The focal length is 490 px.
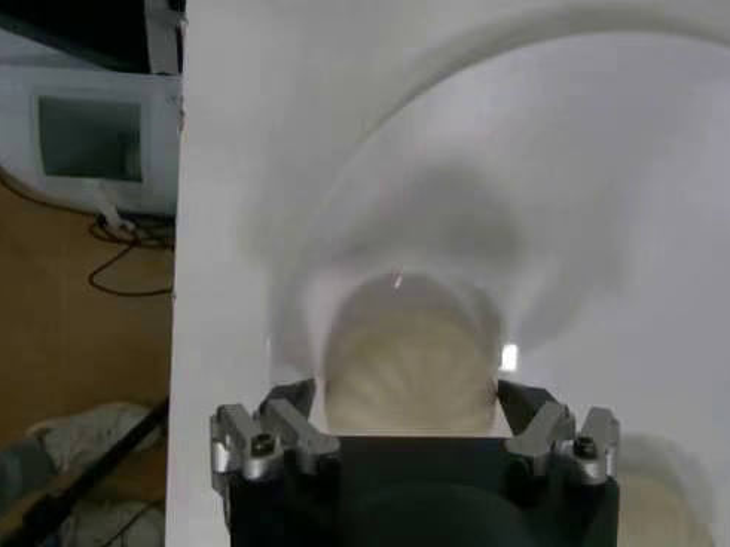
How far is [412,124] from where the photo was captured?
228mm

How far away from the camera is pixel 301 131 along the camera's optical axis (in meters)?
0.254

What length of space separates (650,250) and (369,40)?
0.572 ft

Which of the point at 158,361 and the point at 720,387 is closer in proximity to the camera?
the point at 720,387

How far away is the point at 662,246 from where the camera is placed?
0.235 m

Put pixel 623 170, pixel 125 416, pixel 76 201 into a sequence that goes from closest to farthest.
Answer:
pixel 623 170
pixel 76 201
pixel 125 416

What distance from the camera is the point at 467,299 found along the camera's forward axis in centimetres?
24.5

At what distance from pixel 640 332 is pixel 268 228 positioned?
0.195m

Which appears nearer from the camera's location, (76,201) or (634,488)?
(634,488)

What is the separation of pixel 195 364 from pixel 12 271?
1012 mm

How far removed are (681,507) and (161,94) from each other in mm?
811

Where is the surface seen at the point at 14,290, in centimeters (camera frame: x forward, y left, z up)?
(104.7, 72.9, -3.6)

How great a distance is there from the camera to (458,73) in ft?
0.728

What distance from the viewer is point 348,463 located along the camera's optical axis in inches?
5.87

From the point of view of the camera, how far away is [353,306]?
24.4cm

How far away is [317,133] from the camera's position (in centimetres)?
25.4

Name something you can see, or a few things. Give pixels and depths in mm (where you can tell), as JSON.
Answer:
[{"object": "bun", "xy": [409, 350]}, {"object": "plate", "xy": [647, 223], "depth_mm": 235}]

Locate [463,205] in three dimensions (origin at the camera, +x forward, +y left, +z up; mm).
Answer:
(240, -48, 33)
